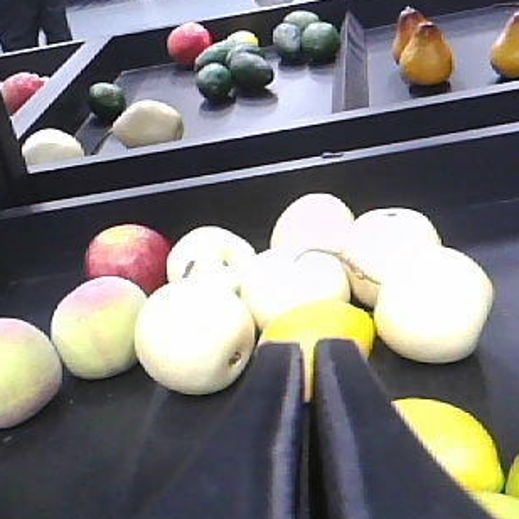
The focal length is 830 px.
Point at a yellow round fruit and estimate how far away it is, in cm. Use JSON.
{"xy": [457, 438], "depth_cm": 44.0}
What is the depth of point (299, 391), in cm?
10.0
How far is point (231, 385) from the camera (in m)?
0.62
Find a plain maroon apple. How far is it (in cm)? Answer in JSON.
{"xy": [191, 37], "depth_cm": 149.7}
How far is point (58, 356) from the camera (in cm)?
64.0
